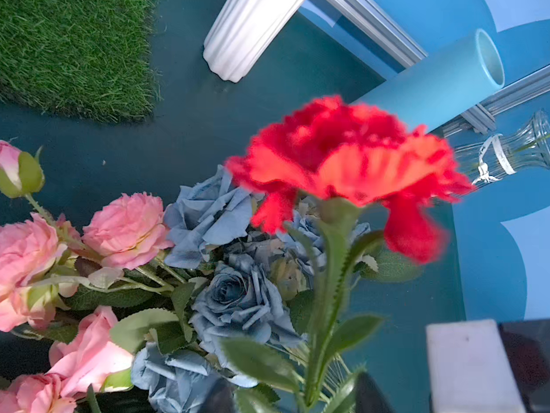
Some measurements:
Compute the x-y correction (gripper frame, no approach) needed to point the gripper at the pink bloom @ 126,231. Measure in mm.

The sideways and vertical offset from the gripper's axis to the pink bloom @ 126,231 is 120mm left and 22mm down.

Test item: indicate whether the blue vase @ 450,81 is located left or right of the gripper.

Pretty sure it's right.

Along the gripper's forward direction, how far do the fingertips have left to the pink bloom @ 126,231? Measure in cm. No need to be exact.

I'd say 12cm.

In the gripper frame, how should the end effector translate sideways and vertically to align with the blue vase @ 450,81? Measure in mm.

To center the blue vase @ 450,81 on the tool axis, the gripper moves 180mm right and 58mm up.

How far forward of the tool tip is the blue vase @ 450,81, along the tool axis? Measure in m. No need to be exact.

Something like 0.30m.

